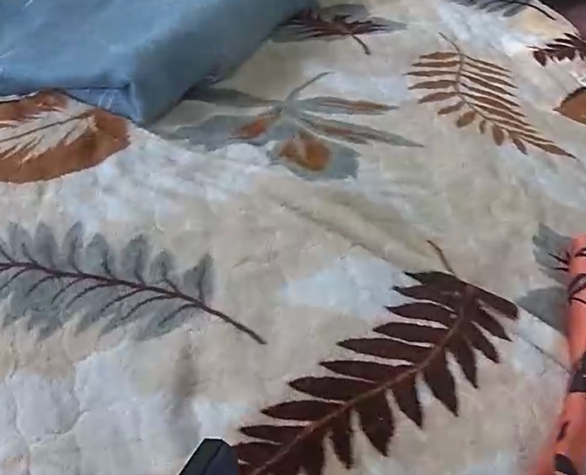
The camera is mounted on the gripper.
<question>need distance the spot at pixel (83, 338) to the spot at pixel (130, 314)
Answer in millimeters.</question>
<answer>26 millimeters</answer>
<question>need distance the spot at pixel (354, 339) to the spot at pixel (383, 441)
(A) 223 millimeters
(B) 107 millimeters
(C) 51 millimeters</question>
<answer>C</answer>
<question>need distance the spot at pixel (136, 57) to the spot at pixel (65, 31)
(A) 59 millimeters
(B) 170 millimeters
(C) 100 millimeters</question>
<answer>C</answer>
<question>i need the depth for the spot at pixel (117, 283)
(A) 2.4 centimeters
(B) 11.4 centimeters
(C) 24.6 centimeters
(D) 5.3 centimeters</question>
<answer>C</answer>
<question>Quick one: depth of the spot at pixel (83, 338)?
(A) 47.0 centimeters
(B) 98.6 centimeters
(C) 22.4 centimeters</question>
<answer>C</answer>
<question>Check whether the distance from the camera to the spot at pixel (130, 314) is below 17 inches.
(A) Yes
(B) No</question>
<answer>A</answer>
